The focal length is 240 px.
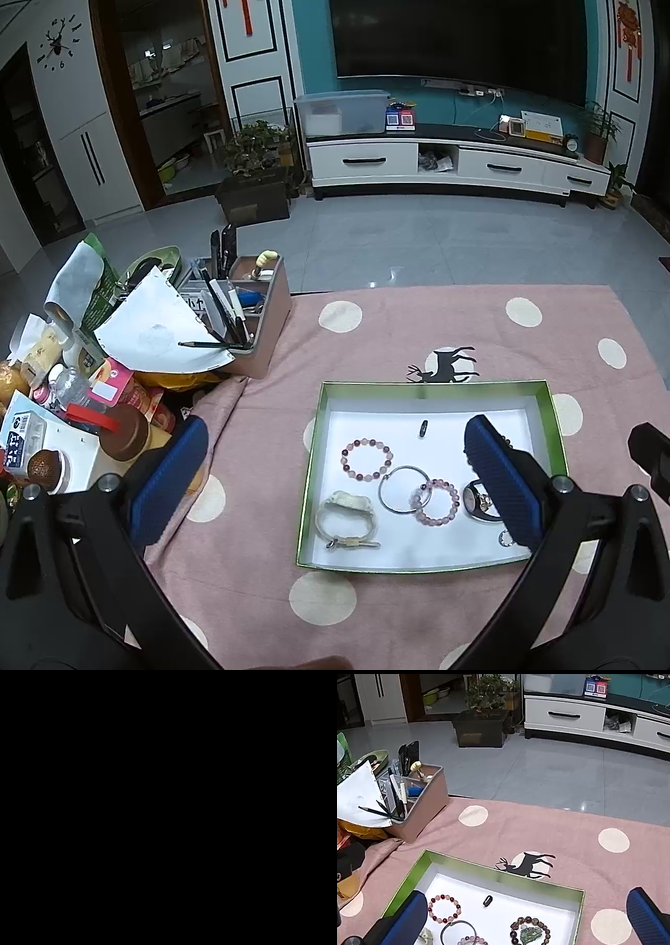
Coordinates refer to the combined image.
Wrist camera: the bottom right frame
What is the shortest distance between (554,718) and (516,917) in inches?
63.07

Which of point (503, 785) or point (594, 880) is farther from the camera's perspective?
point (503, 785)

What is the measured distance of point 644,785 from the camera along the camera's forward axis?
136.2cm

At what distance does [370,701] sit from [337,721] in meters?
1.19

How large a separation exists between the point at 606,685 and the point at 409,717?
2.08 metres

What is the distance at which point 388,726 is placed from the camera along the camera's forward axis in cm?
255.0

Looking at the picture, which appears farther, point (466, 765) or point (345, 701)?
point (345, 701)

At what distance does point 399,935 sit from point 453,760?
67.35 inches

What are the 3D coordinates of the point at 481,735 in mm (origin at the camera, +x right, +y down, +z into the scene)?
(-171, -557, 1765)

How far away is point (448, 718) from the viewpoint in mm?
2449

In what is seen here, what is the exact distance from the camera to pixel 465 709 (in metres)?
2.66

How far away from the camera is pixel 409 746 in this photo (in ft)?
1.71

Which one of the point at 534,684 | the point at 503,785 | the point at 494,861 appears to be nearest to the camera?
the point at 494,861

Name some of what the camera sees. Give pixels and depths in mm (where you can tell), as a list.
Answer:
- green pendant [530,934]: 339 mm
- silver bangle [458,936]
- green-rimmed white tray [570,944]
- red bead bracelet [444,909]

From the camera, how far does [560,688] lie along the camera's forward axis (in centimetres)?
155.3

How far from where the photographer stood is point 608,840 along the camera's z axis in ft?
1.57

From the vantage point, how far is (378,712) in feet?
8.23

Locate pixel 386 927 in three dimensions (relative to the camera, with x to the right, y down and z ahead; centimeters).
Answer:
(-4.9, 4.7, 8.2)
